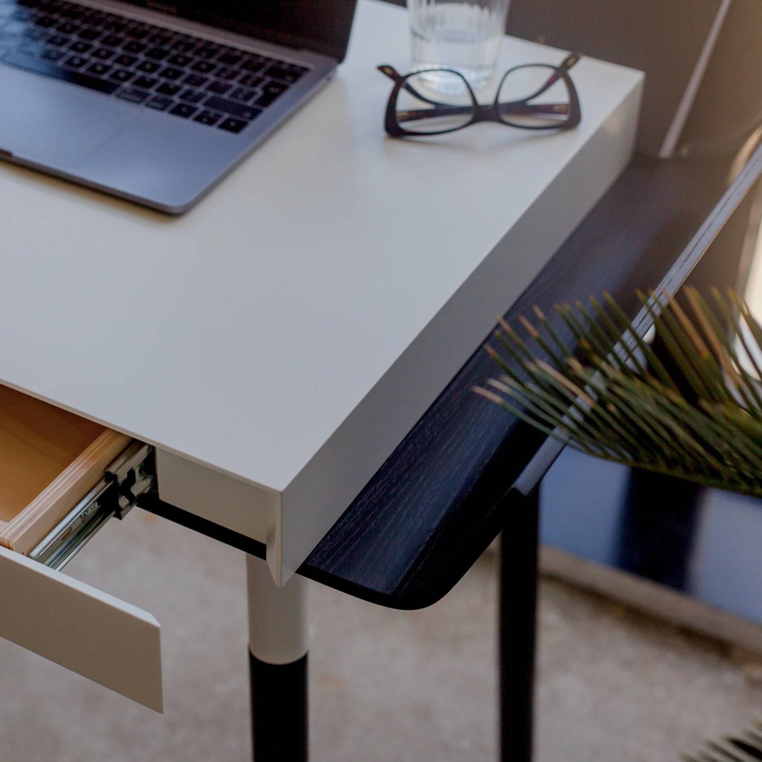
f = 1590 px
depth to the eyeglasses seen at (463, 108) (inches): 44
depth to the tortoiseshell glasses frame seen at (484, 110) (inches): 44
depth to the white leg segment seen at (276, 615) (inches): 42
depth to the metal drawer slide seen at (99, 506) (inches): 35
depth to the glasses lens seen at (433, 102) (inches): 44
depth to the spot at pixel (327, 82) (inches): 46
